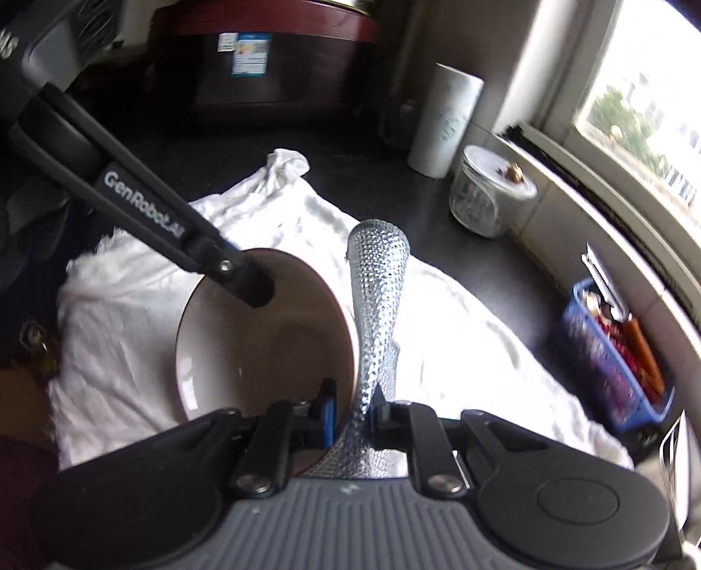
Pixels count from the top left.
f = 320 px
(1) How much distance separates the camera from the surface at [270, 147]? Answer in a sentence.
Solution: From the look of it, the surface at [270, 147] is 42.6 cm from the camera.
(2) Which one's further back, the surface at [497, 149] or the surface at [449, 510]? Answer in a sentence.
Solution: Of the two, the surface at [497, 149] and the surface at [449, 510], the farther is the surface at [497, 149].
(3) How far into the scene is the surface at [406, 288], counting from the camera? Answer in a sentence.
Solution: The surface at [406, 288] sits 29.0 cm from the camera.
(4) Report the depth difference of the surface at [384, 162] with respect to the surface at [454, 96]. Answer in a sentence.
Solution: The difference in camera distance, the surface at [384, 162] minus the surface at [454, 96], is 9.3 cm.
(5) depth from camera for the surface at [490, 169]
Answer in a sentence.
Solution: The distance from the camera to the surface at [490, 169] comes out to 34.3 cm.
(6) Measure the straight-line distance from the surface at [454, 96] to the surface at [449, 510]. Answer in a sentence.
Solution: The distance from the surface at [454, 96] to the surface at [449, 510] is 48.0 cm.
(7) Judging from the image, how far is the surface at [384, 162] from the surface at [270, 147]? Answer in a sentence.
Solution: The distance of the surface at [384, 162] from the surface at [270, 147] is about 17.1 cm.
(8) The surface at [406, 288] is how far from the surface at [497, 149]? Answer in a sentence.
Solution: Between the surface at [497, 149] and the surface at [406, 288], the distance is 29.7 cm.
